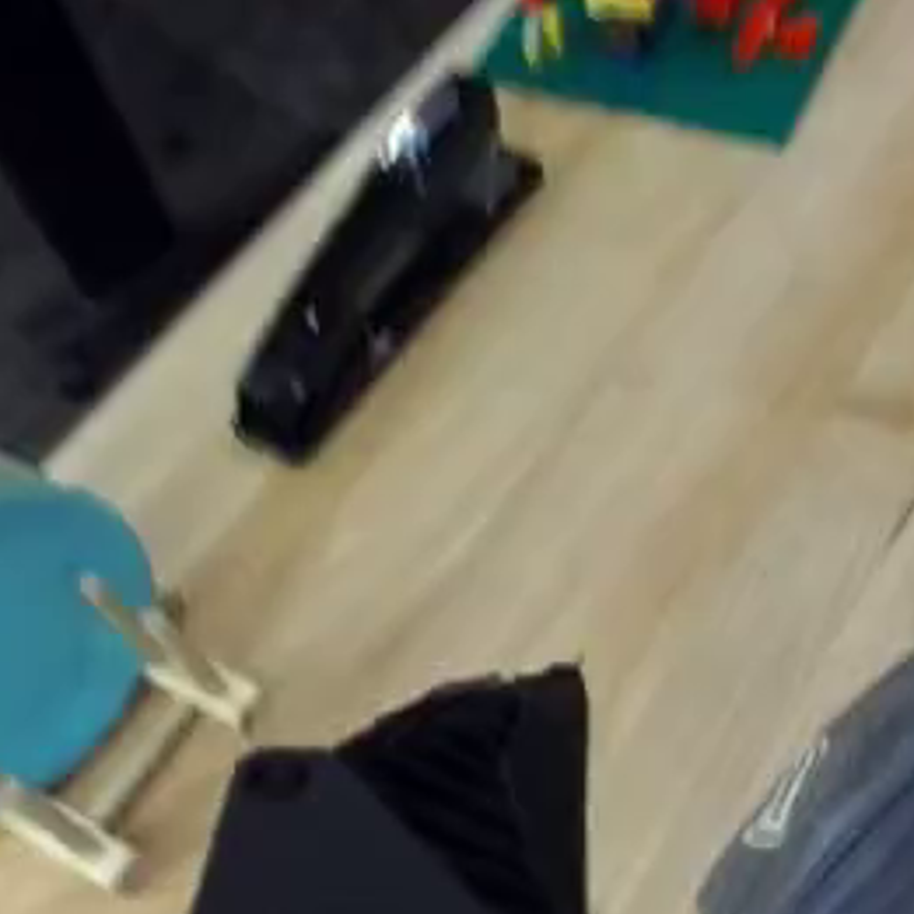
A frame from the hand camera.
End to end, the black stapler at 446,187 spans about 0.169 m.
